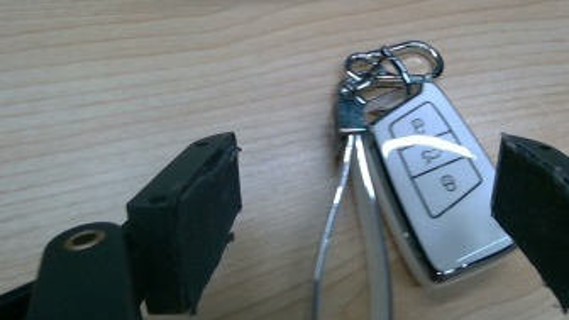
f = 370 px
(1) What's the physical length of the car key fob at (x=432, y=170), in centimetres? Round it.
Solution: roughly 6 centimetres
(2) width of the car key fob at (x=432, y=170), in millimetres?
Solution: roughly 38 millimetres
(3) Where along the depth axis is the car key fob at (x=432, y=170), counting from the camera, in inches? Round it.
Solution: roughly 5 inches
